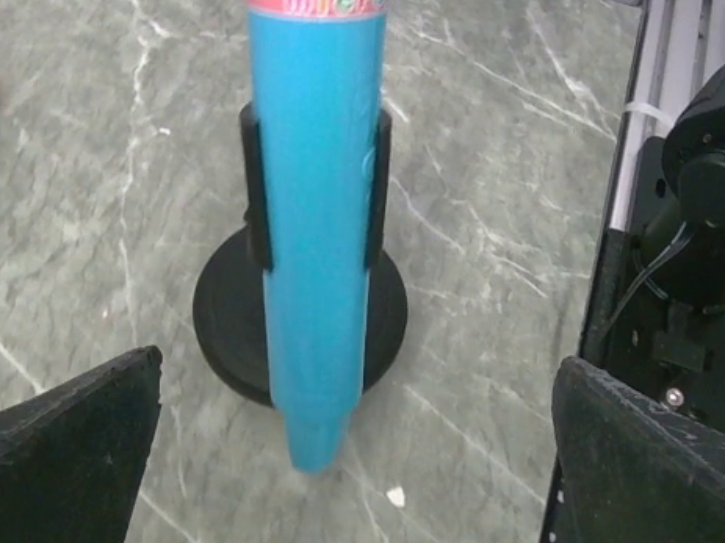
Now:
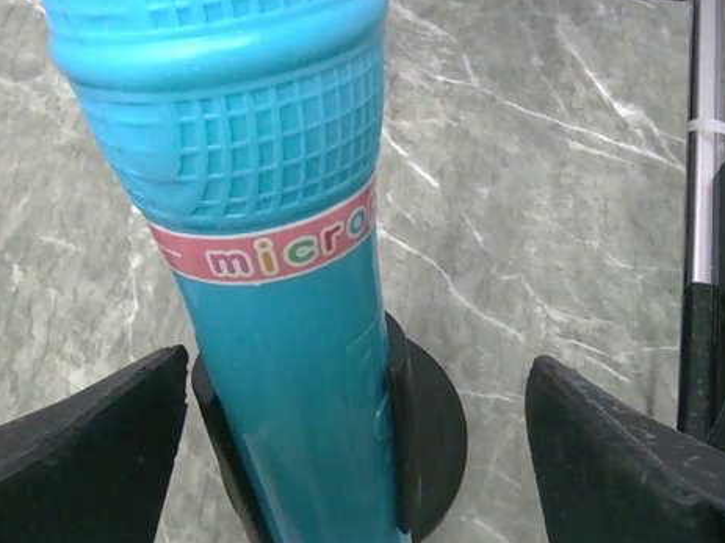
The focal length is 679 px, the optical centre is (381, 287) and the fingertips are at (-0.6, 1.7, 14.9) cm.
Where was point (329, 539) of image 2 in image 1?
[314, 257]
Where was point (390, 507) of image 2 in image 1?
[360, 246]
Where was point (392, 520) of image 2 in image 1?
[359, 257]
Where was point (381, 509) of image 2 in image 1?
[354, 244]
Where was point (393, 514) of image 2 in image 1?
[361, 252]
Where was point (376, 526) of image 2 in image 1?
[350, 257]
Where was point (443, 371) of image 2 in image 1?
[396, 267]
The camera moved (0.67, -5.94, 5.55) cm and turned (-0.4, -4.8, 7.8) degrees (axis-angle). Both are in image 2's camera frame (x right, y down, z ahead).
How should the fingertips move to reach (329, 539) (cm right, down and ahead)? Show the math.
Same point in image 1: (314, 257)
Lens distortion: small
Corrected for the turn = (314, 257) rotated by (0.4, 4.8, -7.8) degrees = (367, 258)
Parallax in y = 258 - 539 = -281 px
Pixels from centre = 258 - 287 = -29 px
Depth = (focal length * move down - pixels from centre * move ahead) / parallax = (679 * (-5.94) - (-29) * 5.55) / (-281) = (-4033.26 - (-160.95)) / (-281) = -3872.31 / (-281) = 13.8 cm
Right of the camera = (x - centre x) * depth / focal length = (329 - 381) * 13.8 / 679 = -1.1 cm
Down from the camera = (y - centre y) * depth / focal length = (539 - 287) * 13.8 / 679 = 5.1 cm
From the fingertips = (right, down, depth) - fingertips = (-1.1, 5.1, 13.8) - (-0.6, 1.7, 14.9) = (-0.5, 3.4, -1.1) cm
Between the fingers? maybe
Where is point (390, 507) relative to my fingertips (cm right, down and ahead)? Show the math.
Same point in image 1: (360, 246)
Lens distortion: small
Corrected for the turn = (360, 246) rotated by (0.4, 4.8, -7.8) degrees = (411, 241)
Parallax in y = 241 - 507 = -266 px
Pixels from centre = 241 - 287 = -46 px
Depth = (focal length * move down - pixels from centre * move ahead) / parallax = (679 * (-5.94) - (-46) * 5.55) / (-266) = (-4033.26 - (-255.3)) / (-266) = -3777.96 / (-266) = 14.2 cm
Right of the camera = (x - centre x) * depth / focal length = (390 - 381) * 14.2 / 679 = 0.2 cm
Down from the camera = (y - centre y) * depth / focal length = (507 - 287) * 14.2 / 679 = 4.6 cm
From the fingertips = (right, down, depth) - fingertips = (0.2, 4.6, 14.2) - (-0.6, 1.7, 14.9) = (0.8, 2.9, -0.7) cm
Between the fingers? maybe
